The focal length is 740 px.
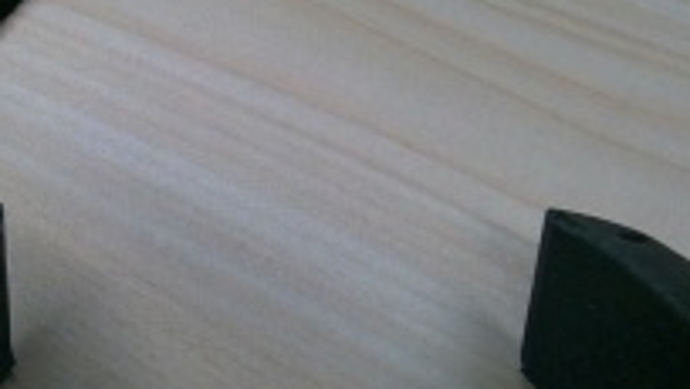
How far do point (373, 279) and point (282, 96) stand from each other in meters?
0.036

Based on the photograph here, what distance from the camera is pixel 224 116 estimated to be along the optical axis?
0.402ft

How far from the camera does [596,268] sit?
85mm

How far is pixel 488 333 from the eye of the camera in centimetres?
11.1

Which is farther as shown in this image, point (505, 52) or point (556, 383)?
point (505, 52)

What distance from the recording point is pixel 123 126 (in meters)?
0.118

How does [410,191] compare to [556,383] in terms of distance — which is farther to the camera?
[410,191]

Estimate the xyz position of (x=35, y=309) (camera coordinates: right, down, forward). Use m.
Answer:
(-0.045, 0.017, 0.100)

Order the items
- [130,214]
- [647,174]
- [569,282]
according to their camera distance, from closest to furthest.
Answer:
[569,282] < [130,214] < [647,174]

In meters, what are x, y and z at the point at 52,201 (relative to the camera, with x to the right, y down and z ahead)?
(-0.046, 0.001, 0.109)

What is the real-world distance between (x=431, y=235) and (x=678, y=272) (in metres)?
0.041

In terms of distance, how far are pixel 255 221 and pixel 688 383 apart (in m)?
0.061

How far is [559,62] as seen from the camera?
140mm

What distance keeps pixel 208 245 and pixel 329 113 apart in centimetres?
3.2

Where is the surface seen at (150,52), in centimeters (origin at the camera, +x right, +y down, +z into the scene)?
(-3.5, -2.5, 12.7)

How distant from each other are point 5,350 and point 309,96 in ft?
0.213

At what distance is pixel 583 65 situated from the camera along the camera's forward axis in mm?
141

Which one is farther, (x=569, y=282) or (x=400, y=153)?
(x=400, y=153)

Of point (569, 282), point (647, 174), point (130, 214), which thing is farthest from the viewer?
point (647, 174)

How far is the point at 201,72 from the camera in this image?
0.126 m

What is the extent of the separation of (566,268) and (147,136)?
66 mm

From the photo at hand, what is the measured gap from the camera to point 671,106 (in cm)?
13.9

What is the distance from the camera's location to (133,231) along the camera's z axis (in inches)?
4.29
